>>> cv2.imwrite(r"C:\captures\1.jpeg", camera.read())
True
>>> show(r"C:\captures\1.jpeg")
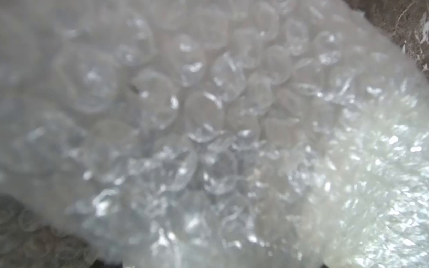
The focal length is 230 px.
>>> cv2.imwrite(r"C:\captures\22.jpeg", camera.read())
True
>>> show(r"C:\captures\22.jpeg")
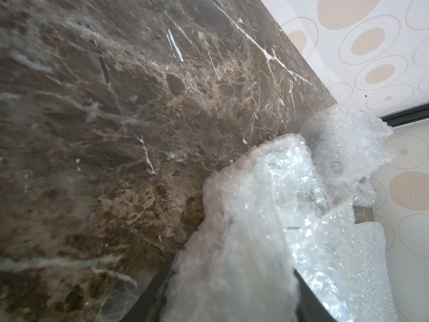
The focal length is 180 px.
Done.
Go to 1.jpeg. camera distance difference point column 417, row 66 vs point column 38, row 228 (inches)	5.7
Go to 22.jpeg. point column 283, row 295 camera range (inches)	2.6
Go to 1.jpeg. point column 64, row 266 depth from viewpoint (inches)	3.9
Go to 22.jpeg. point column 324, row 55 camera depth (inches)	15.8
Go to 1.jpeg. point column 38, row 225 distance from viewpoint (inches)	3.6
